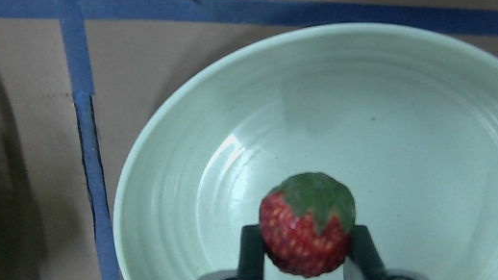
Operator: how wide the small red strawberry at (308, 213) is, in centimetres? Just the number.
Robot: 3.0
